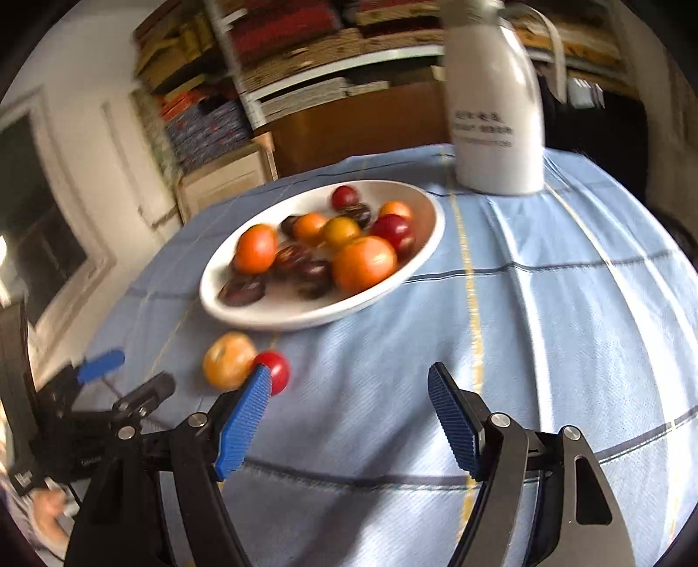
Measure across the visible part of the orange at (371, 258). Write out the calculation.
True span: about 5.0 cm
Opposite edges: (334, 279), (392, 247)
Span in the image = sqrt((392 - 334)^2 + (279 - 247)^2) = 66 px
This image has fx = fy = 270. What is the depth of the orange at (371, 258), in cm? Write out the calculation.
Distance = focal length * true span / span in the image = 270 * 5.0 / 66 = 20.5 cm
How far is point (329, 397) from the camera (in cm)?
16.7
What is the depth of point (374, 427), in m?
0.144
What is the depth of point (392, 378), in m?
0.165
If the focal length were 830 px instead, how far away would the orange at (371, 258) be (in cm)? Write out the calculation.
Distance = focal length * true span / span in the image = 830 * 5.0 / 66 = 62.9 cm
